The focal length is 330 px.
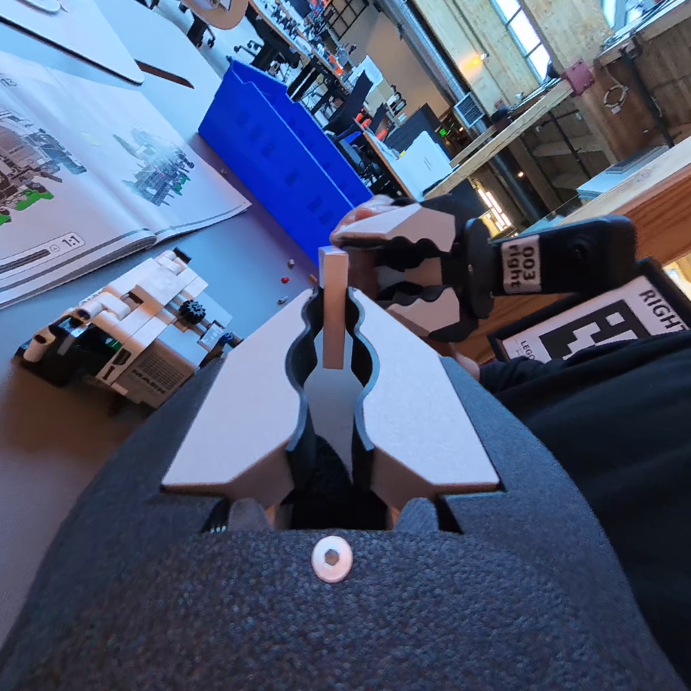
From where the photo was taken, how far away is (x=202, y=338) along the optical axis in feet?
0.592

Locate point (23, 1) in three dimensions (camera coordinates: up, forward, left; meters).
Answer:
(0.332, 0.292, 0.312)

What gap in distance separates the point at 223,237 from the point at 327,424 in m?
0.230

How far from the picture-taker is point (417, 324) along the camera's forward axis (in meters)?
0.191

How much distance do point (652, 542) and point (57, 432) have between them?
1.223 feet

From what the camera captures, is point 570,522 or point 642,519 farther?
point 642,519

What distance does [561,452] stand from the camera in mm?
316

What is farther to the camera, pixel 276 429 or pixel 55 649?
pixel 276 429

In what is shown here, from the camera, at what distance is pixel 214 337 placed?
0.619 ft

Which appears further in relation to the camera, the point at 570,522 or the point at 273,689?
the point at 570,522

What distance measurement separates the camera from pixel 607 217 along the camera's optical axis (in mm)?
195

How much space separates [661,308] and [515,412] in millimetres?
410

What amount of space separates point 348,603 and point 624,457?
335 millimetres

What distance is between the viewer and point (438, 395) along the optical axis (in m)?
0.085

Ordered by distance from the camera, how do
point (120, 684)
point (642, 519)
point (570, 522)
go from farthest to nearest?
point (642, 519)
point (570, 522)
point (120, 684)

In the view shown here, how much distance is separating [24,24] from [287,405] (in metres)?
0.459

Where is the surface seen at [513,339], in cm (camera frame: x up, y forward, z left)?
(1.7, 72.3, -35.7)

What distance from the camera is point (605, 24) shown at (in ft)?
12.537

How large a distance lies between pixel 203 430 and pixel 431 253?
0.179m

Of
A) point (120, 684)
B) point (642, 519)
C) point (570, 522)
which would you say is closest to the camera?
point (120, 684)

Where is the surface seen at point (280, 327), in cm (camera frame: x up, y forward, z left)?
(0.6, 10.8, 2.2)

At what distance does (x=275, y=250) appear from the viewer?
17.03 inches

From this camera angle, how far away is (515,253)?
0.245 m
